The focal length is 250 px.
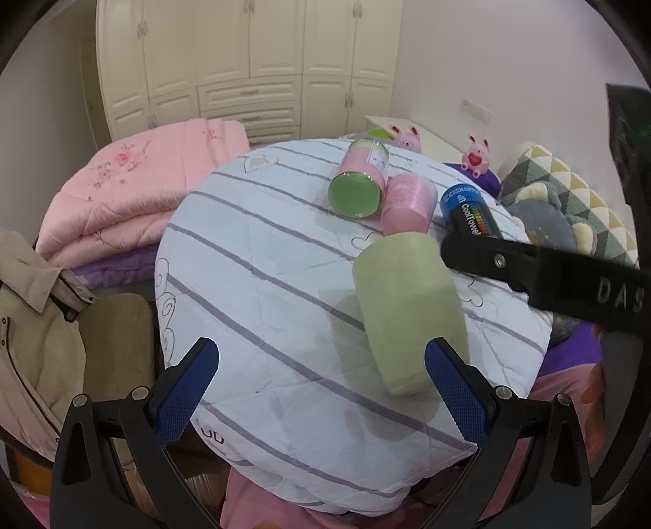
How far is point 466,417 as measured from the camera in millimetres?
64

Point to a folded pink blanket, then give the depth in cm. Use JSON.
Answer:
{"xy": [134, 191], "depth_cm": 62.2}

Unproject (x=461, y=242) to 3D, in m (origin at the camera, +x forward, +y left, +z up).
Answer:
(0.108, -0.068, 0.012)

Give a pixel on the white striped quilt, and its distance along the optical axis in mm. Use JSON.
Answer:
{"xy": [261, 285], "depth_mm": 231}

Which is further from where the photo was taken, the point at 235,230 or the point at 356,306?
the point at 235,230

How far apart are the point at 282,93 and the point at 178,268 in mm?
1910

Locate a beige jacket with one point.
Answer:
[37, 326]

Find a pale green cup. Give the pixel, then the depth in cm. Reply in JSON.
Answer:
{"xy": [409, 309], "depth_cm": 14.6}

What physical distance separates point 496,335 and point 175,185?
34.28 inches

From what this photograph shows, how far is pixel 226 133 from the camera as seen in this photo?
1126mm

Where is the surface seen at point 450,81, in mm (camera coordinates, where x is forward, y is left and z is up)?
(1110, -835, 1196)

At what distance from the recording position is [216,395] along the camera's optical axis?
15.7 centimetres

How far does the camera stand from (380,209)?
0.958ft

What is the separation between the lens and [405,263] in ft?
0.530

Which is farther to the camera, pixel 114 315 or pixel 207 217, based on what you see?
pixel 114 315

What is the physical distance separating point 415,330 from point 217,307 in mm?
164

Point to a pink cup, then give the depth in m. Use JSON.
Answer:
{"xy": [407, 202], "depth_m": 0.252}

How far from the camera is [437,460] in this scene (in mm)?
129

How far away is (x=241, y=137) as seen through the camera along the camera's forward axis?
3.798 ft

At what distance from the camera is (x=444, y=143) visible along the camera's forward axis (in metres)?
1.344

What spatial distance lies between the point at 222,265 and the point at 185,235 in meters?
0.078

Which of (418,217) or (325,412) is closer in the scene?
(325,412)
